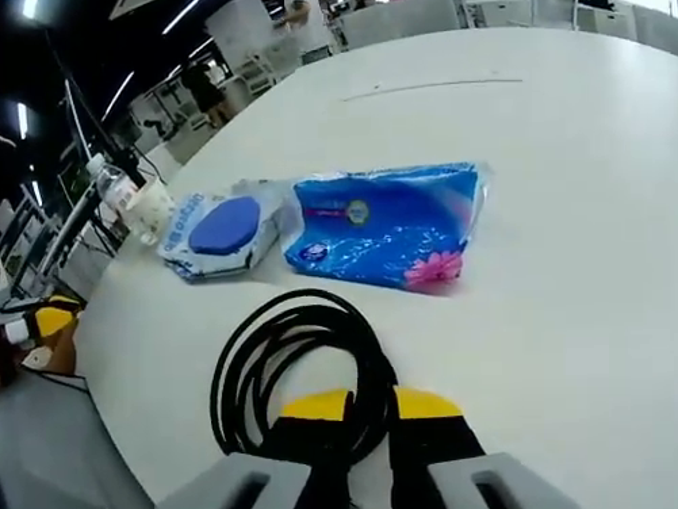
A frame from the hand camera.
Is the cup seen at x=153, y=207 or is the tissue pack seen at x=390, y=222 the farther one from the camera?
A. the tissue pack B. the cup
B. the cup
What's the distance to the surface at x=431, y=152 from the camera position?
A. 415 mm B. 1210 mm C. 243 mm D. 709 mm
C. 243 mm
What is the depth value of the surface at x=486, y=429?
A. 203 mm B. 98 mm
B. 98 mm
